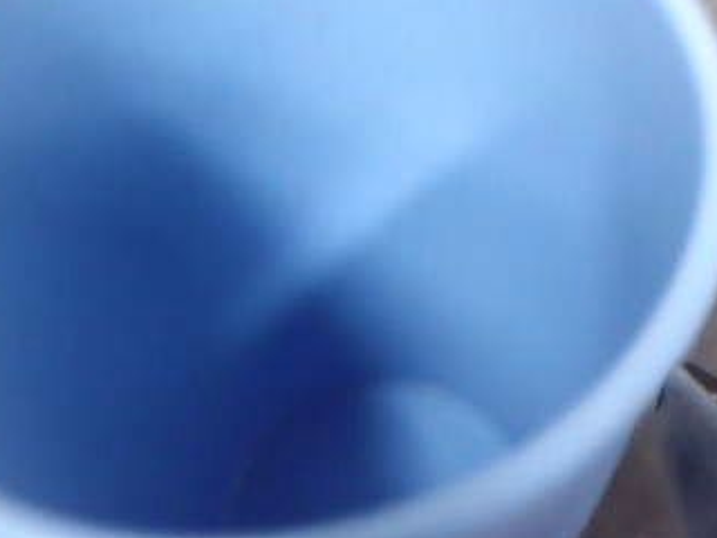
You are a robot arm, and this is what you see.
[request] How far does the arm still need to advance before the fingertips are even with the cup located at x=272, y=229? Measure in cm. Roughly is fine.
[reply] 2 centimeters.
